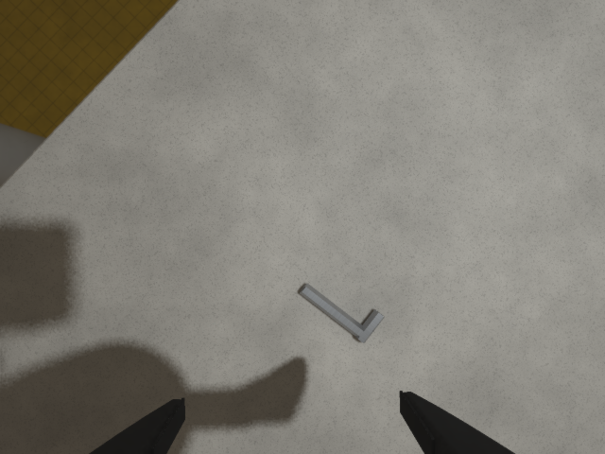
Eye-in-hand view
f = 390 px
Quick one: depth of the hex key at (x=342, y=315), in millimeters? 254
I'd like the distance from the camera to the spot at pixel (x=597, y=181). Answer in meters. 0.265
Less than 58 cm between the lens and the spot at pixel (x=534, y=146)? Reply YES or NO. YES
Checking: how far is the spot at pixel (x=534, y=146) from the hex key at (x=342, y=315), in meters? 0.173
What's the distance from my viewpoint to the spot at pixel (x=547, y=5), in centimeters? 26.1
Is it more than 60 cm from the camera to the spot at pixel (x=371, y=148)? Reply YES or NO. NO
